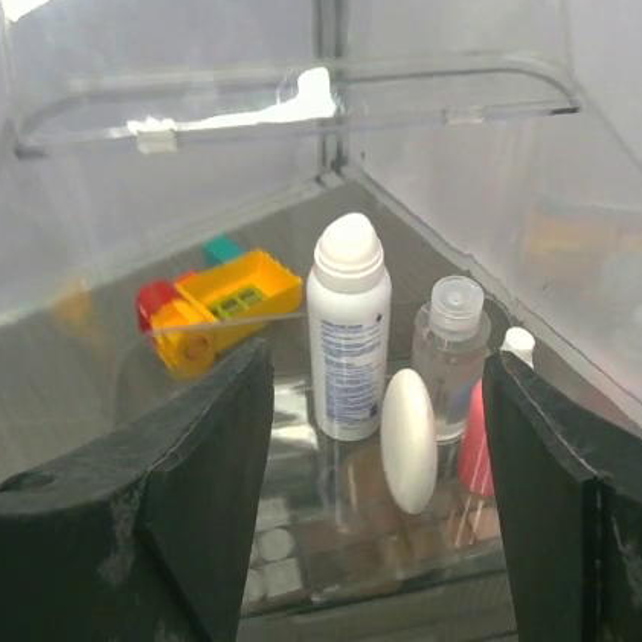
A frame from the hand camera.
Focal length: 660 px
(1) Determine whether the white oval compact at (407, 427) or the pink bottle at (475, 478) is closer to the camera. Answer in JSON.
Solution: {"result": "white oval compact"}
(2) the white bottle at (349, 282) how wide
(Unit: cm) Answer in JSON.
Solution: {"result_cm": 4.0}
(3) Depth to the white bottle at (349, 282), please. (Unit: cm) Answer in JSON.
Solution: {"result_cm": 31.6}
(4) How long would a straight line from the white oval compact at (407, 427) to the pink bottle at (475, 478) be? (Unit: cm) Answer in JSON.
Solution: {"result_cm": 8.1}
